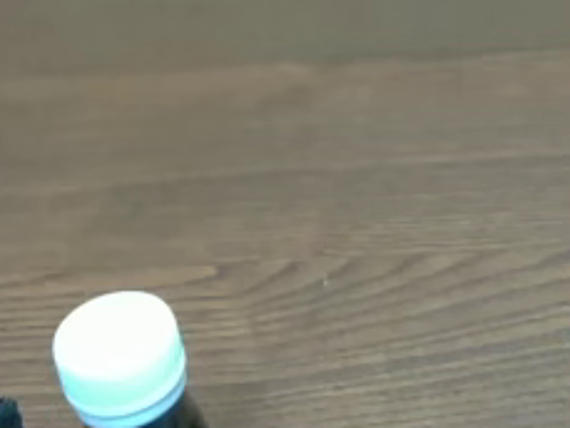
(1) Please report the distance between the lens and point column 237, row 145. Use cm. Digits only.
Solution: 51.5
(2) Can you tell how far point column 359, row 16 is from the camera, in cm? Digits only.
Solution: 58.5
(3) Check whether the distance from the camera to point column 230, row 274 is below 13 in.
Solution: No
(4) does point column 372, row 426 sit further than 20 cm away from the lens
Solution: Yes
